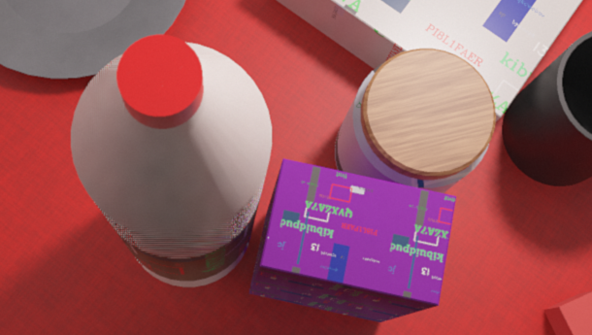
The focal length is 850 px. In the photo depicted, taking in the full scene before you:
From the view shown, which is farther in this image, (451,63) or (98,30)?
(98,30)

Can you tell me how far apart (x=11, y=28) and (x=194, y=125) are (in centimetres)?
34.7

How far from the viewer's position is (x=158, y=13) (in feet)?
2.011

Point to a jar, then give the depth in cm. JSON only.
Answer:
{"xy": [418, 121], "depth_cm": 51.0}

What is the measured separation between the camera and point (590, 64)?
597 millimetres

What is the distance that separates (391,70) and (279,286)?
0.482ft

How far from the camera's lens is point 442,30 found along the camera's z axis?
58.3 cm

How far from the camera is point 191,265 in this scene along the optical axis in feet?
1.532

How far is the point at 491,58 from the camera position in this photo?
0.581 metres

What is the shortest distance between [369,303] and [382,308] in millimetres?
14

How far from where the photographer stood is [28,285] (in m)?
0.574

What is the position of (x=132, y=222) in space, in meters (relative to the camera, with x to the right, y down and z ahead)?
(-0.069, 0.023, 0.356)

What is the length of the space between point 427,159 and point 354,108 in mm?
57

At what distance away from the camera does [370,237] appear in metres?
0.441

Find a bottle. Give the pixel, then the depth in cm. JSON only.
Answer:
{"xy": [175, 156], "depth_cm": 32.3}

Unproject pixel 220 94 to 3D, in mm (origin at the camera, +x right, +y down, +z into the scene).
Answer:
(-30, -29, 332)

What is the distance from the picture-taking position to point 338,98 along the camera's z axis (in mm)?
626

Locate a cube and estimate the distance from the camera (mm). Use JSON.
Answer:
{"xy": [578, 319], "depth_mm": 575}
